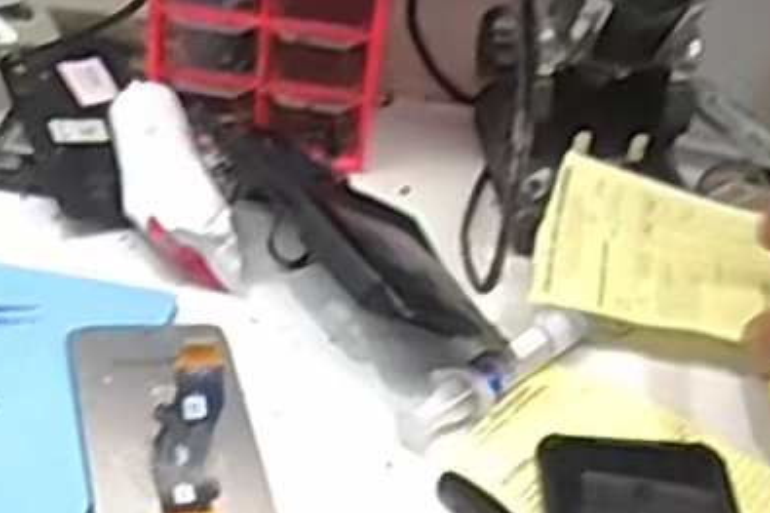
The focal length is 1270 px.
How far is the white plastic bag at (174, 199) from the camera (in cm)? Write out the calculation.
Edges: (130, 82), (229, 293)
Actual span ≈ 12.0 cm
Span in pixels = √((229 - 130)² + (293 - 82)²) = 233 px
Depth = focal length × actual span / span in pixels = 1270 × 12.0 / 233 = 65.4 cm
